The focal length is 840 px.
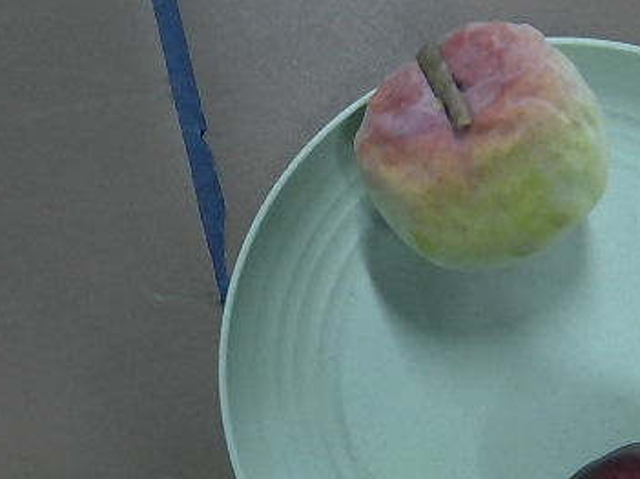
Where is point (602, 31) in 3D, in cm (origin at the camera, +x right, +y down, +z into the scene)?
(10.8, -7.9, 32.7)

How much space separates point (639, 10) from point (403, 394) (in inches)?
6.82

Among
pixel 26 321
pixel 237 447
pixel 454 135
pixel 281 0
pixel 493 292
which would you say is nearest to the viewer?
pixel 454 135

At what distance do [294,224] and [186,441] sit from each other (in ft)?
0.293

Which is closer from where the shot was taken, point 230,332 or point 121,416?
point 230,332

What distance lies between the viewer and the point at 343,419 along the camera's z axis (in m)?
0.292

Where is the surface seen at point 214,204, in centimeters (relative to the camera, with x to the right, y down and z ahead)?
(-4.1, -1.3, 32.5)

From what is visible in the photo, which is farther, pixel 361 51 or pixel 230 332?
pixel 361 51

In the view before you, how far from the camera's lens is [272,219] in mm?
291

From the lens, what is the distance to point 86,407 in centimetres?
31.2

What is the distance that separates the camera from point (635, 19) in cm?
32.7

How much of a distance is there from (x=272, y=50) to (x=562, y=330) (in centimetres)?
15.5

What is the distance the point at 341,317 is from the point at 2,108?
0.535ft

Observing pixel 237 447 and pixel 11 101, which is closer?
pixel 237 447

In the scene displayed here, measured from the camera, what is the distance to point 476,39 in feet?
0.847

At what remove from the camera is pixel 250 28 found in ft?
1.118

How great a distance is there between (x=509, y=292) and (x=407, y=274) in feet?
0.121

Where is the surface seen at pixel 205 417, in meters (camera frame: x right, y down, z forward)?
(-0.042, 0.066, 0.307)

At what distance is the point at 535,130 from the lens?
239 mm

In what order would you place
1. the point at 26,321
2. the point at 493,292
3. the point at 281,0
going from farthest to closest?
1. the point at 281,0
2. the point at 26,321
3. the point at 493,292

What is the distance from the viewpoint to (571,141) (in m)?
0.243

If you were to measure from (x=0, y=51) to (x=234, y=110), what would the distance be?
10.0 cm

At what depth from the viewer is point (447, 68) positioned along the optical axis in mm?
253
